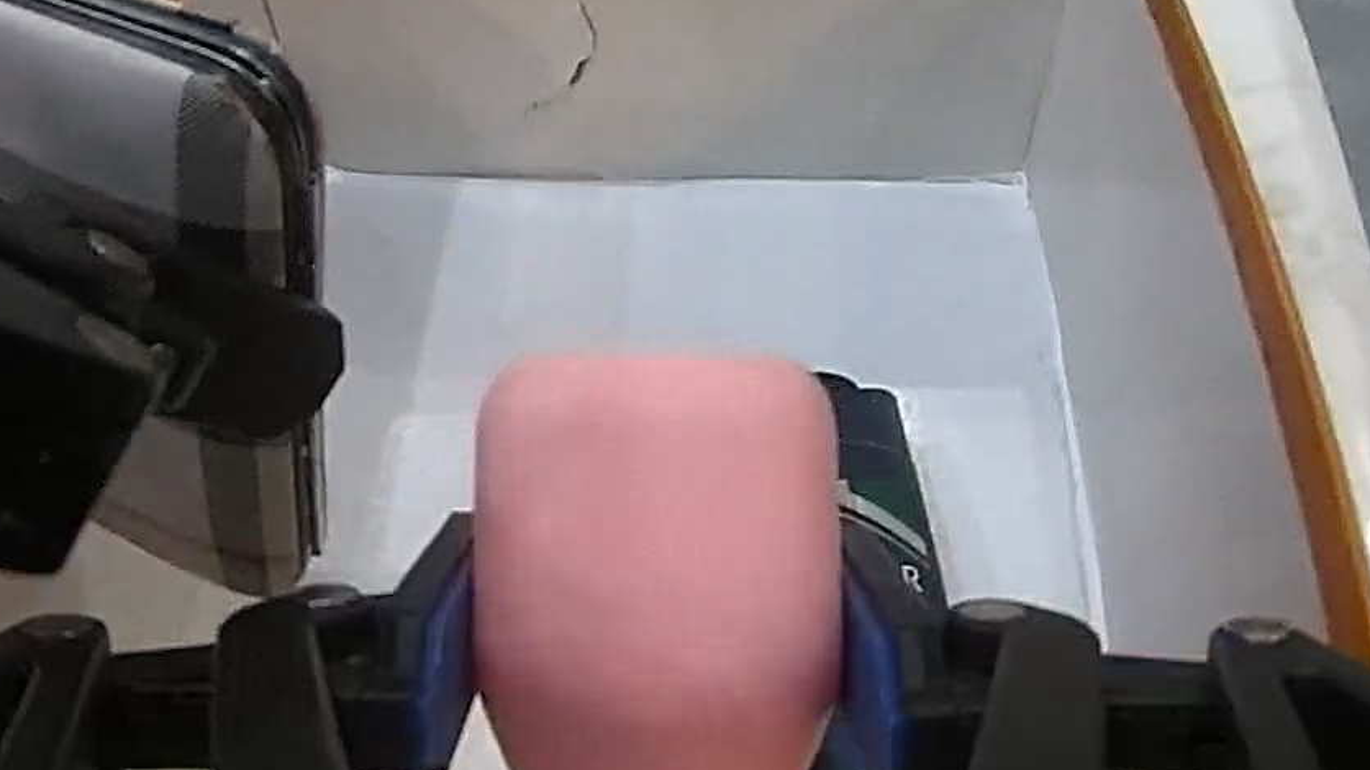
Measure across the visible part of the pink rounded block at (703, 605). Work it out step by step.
True size ≈ 3.6 cm
Endpoints: (474, 605), (839, 605)
Size in pixels = 839 - 474 = 365 px
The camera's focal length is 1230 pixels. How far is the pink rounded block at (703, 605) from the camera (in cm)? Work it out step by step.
Depth = focal length * true size / size in pixels = 1230 * 3.6 / 365 = 12.1 cm
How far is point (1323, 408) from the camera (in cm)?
16.0
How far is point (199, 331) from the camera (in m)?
0.146
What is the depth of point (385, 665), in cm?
10.0
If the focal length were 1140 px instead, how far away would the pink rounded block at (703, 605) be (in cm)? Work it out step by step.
Depth = focal length * true size / size in pixels = 1140 * 3.6 / 365 = 11.2 cm
